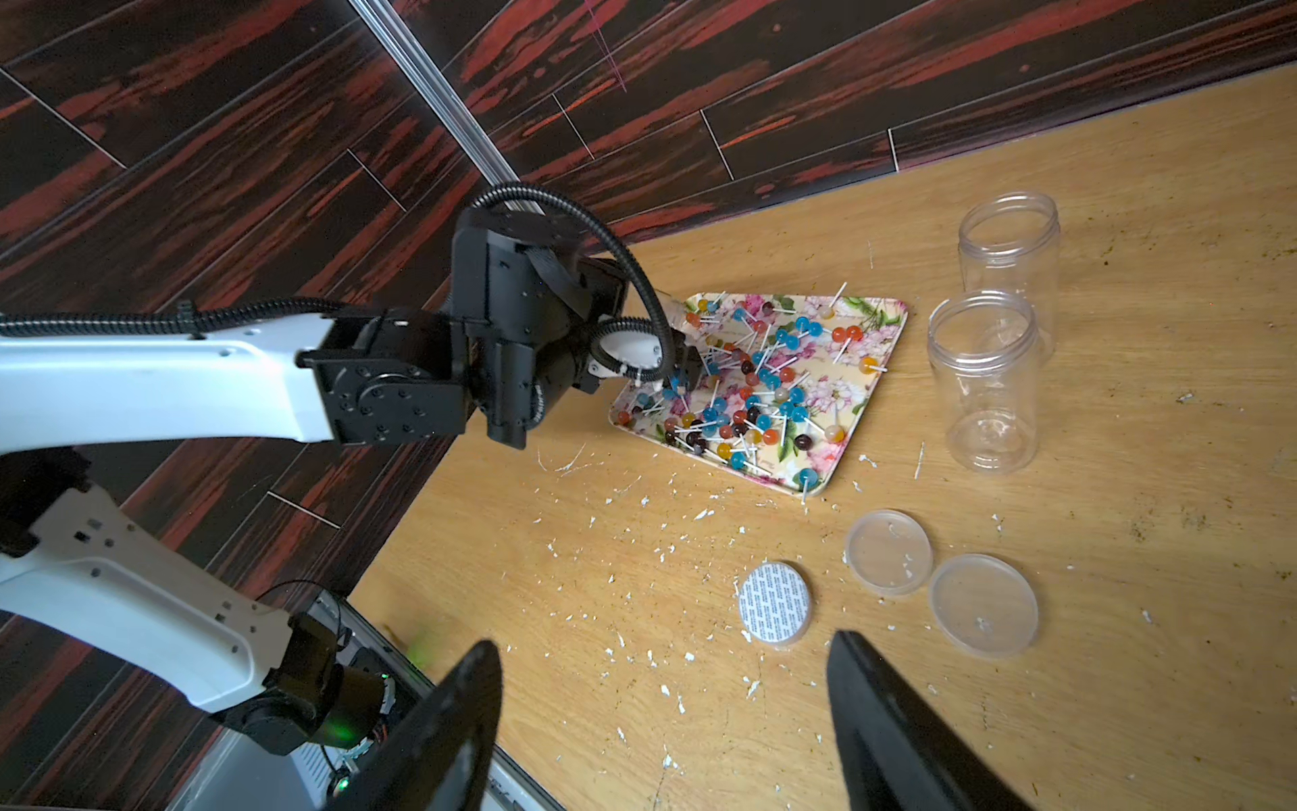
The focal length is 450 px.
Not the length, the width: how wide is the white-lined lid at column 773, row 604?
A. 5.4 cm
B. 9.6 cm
A. 5.4 cm
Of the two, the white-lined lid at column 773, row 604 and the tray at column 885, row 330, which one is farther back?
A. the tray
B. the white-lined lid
A. the tray
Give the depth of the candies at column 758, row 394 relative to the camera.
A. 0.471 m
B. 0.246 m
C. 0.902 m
A. 0.471 m
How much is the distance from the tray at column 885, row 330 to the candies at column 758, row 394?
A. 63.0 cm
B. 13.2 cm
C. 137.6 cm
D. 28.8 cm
B. 13.2 cm
